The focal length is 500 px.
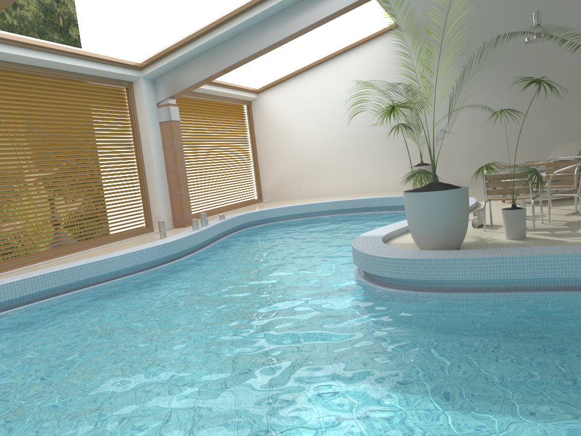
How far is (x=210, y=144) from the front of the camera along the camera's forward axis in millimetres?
13081

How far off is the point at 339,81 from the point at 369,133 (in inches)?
65.0

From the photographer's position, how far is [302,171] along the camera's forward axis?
14583 millimetres

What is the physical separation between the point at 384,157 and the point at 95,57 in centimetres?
786

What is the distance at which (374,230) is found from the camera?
664 centimetres

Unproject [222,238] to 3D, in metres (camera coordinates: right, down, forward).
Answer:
(-1.35, 0.41, 9.93)

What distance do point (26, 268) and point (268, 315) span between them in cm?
444

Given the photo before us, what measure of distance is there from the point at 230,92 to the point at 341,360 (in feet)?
35.7

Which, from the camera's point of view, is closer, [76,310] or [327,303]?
[327,303]

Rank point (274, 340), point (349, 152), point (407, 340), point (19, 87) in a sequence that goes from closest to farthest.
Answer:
point (407, 340) < point (274, 340) < point (19, 87) < point (349, 152)

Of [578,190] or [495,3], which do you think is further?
[495,3]

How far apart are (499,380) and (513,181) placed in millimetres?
3656

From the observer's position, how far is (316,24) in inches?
352

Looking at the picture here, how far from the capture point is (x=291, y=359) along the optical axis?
3.47m

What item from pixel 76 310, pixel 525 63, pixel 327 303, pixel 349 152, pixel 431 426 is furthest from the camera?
pixel 349 152

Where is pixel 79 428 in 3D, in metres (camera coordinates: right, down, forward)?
(-1.19, 1.18, 2.82)

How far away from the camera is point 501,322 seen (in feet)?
12.2

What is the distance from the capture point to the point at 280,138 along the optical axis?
14684 mm

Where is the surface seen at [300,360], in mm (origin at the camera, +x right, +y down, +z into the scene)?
(68, 971, 3437)

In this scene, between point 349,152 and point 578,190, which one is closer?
point 578,190

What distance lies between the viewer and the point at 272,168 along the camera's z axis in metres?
14.9

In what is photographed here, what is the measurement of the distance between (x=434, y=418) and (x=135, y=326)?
3.06 m

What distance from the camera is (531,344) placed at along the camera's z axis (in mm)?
3270
